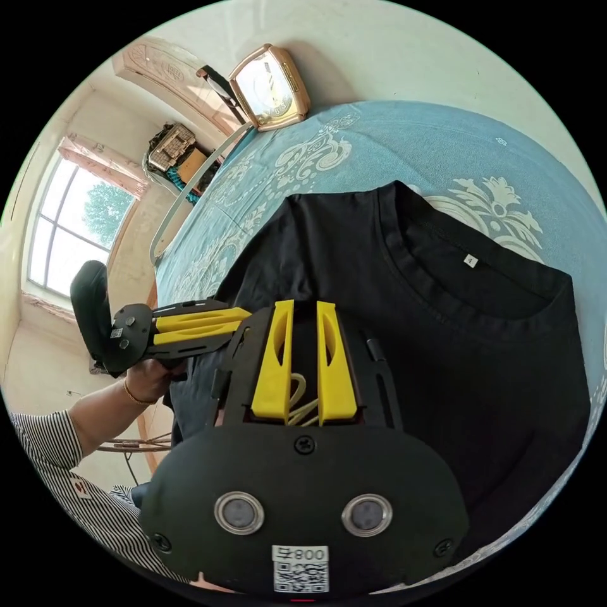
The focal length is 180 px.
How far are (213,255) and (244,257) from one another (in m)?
0.164

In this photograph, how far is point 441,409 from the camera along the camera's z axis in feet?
0.352

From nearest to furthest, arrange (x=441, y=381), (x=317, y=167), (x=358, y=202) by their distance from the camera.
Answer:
(x=441, y=381)
(x=358, y=202)
(x=317, y=167)

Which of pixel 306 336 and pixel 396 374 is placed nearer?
pixel 396 374

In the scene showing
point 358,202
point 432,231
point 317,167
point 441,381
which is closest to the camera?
point 441,381

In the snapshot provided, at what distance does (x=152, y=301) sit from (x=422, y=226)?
364.0 cm

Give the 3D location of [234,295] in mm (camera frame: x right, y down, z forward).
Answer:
(-119, -21, 280)

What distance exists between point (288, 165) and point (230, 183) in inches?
11.82

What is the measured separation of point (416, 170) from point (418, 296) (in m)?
0.188

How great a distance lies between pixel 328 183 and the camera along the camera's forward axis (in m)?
0.249

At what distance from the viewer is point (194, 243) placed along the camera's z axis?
489 millimetres

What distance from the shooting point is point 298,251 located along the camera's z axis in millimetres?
226

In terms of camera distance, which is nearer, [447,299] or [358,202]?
[447,299]

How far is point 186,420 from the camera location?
0.883 feet

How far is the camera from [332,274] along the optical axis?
196 mm

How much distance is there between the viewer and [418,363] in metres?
0.129

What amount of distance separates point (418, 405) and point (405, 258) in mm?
138

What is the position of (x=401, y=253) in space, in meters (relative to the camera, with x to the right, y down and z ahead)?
(0.098, -0.056, 0.161)

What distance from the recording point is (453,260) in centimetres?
13.3

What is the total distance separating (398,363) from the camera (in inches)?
5.44

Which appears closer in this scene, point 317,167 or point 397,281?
point 397,281

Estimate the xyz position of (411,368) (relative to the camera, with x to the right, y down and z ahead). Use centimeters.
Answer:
(9.1, 5.2, 13.1)

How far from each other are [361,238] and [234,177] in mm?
583
